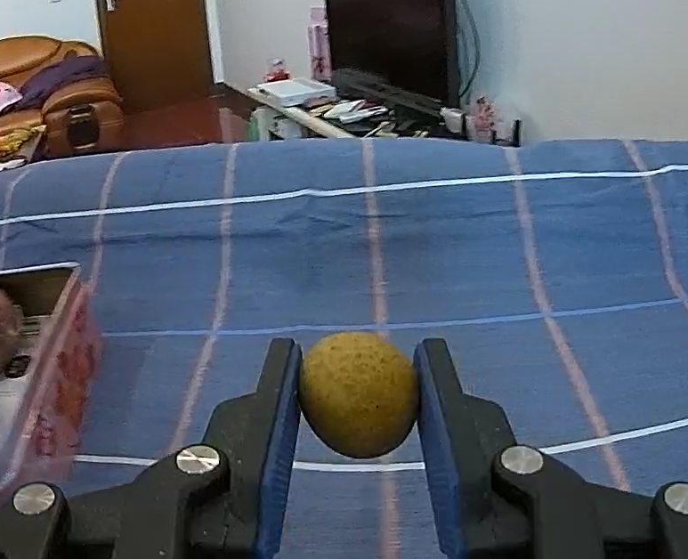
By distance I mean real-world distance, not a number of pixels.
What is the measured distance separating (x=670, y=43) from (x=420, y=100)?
80.6 centimetres

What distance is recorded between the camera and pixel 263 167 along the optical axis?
0.34 m

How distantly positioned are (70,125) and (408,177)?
3.05 meters

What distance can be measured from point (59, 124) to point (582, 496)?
3.28 meters

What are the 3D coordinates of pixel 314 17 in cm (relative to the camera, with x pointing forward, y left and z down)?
(215.9, 13.0, -111.9)

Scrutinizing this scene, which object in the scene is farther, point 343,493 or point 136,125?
point 136,125

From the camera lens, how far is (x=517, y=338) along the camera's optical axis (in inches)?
10.52

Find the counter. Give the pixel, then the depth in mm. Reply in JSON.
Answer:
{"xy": [525, 242], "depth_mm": 307}

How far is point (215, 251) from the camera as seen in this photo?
322mm

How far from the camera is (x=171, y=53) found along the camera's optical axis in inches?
152.26

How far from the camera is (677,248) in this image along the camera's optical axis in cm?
29.4

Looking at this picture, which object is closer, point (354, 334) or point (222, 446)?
point (222, 446)

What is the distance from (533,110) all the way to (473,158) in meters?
1.23

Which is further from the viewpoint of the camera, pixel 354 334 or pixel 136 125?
pixel 136 125

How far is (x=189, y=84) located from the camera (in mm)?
4039

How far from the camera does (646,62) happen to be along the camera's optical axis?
102.6 centimetres

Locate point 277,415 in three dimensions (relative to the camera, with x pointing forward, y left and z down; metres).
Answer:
(0.098, 0.012, 0.025)

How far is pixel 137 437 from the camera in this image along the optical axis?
22.6 centimetres

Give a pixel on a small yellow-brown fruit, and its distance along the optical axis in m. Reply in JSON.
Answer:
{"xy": [358, 395], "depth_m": 0.107}
